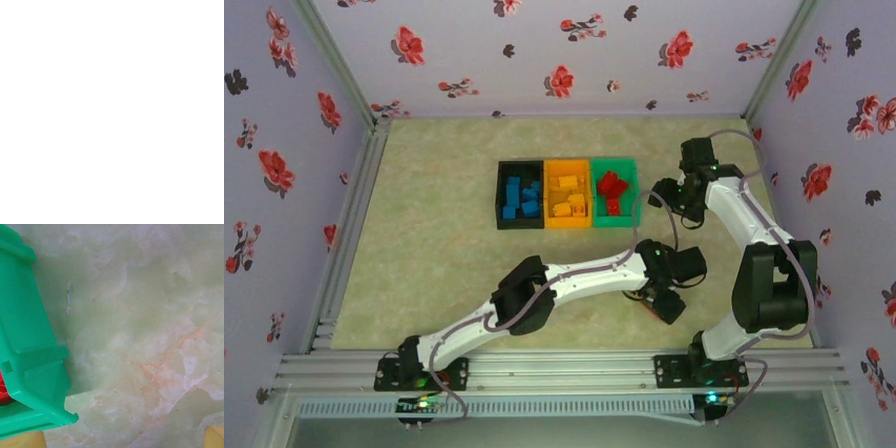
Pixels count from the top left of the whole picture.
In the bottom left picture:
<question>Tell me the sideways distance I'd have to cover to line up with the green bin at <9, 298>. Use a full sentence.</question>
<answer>In the left-right direction, the green bin at <9, 298> is displaced from the claw by 7.6 centimeters to the left.</answer>
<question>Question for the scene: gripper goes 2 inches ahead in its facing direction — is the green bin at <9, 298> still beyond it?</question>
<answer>yes</answer>
